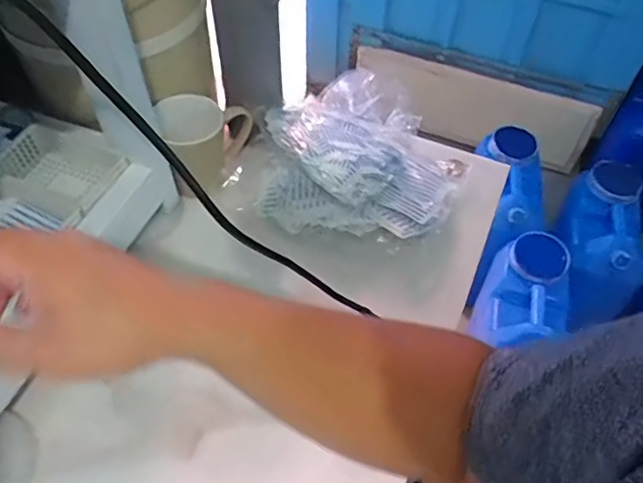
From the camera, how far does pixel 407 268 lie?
0.614m

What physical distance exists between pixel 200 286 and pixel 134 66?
0.288m

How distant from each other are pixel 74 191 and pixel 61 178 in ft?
0.069

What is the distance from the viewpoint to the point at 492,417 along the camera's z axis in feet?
1.038

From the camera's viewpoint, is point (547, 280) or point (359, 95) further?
point (547, 280)

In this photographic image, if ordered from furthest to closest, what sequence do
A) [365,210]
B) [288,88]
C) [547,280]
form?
[288,88]
[547,280]
[365,210]

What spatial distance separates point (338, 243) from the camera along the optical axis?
624 mm

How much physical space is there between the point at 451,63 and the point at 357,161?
1.259 m

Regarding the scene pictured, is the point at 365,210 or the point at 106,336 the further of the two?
the point at 365,210

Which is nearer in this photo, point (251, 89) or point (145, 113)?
point (145, 113)

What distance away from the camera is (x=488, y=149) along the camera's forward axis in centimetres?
144.7

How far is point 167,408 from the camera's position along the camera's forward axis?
51.8cm

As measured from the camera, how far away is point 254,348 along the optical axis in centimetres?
32.3

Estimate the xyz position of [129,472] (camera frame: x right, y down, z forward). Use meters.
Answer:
(-0.167, 0.201, 0.496)

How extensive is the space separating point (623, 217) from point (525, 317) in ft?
1.119

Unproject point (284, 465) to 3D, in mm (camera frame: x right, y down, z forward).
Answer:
(-30, 186, 471)

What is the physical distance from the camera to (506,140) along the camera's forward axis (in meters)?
1.425

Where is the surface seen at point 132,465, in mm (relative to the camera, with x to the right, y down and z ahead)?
(-166, 196, 498)

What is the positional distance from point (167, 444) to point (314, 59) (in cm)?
179.8

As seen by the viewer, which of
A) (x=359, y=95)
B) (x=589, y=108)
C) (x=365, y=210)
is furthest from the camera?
(x=589, y=108)

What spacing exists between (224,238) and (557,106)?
1376 millimetres

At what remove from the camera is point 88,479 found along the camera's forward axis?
493mm

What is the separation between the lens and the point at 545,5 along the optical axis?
151.5cm
